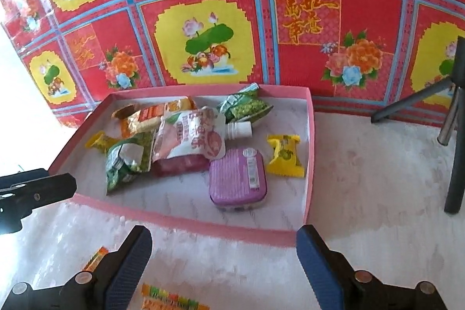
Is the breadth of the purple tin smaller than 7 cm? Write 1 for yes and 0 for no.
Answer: 1
